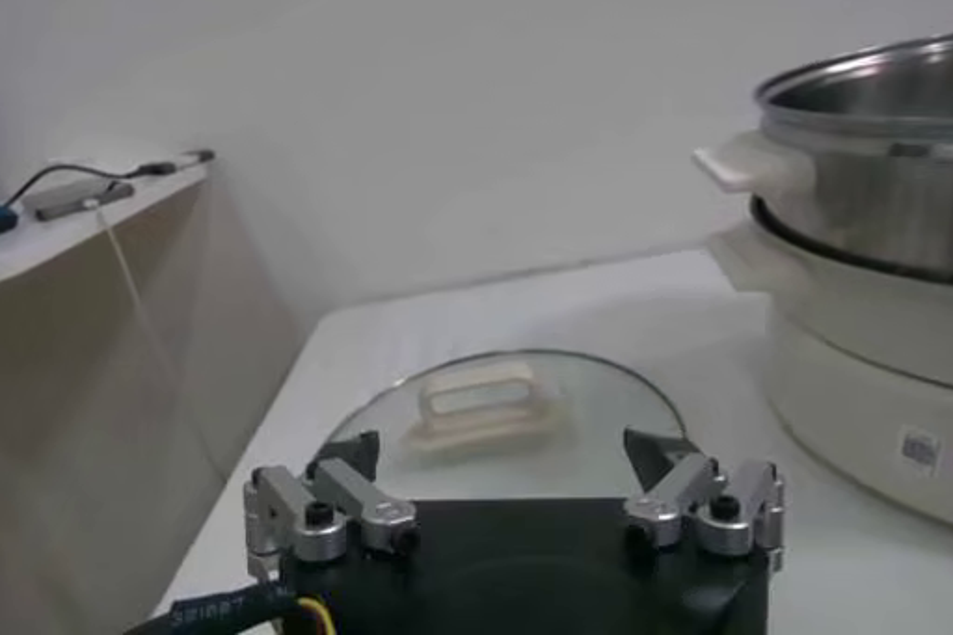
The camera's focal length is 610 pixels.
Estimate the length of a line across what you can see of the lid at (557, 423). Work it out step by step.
Actual size ≈ 27.7 cm
Edge pixels: (339, 427), (680, 422)
Apparent size = sqrt((680 - 339)^2 + (427 - 422)^2) = 341 px
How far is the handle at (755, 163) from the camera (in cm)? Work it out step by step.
Actual size ≈ 6.4 cm
Edge pixels: (697, 163), (812, 163)
Apparent size = 812 - 697 = 115 px
Depth = focal length * actual size / apparent size = 610 * 6.4 / 115 = 33.9 cm
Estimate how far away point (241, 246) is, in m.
0.77
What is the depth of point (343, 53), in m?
0.67
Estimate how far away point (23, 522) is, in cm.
96.2
